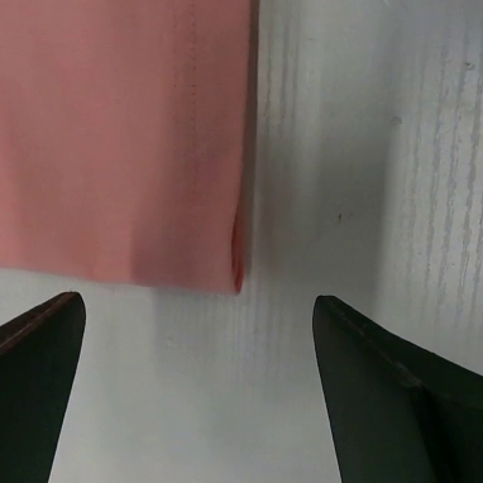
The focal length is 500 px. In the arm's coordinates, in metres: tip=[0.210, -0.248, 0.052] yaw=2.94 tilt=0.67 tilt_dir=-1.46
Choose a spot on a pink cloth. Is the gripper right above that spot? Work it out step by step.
Pink cloth: pixel (32, 97)
Spot straight below the gripper: (222, 273)
Error right in the image ≈ -0.070 m
Error up in the image ≈ 0.061 m
Image right, in the arm's axes = (cos(yaw), sin(yaw)) = (cos(2.94), sin(2.94)) = (-0.980, 0.200)
Image up, in the arm's axes = (-sin(yaw), cos(yaw)) = (-0.200, -0.980)
Move = error right × image right + error up × image up = -0.070 × (-0.980, 0.200) + 0.061 × (-0.200, -0.980) = (0.056, -0.074) m
New position = tip + move = (0.210, -0.248) + (0.056, -0.074) = (0.266, -0.322) m
Distance to move = √(0.056² + (-0.074)²) = 0.093 m
Lined up (within 0.02 m)? 0.093 ≥ 0.02, so no
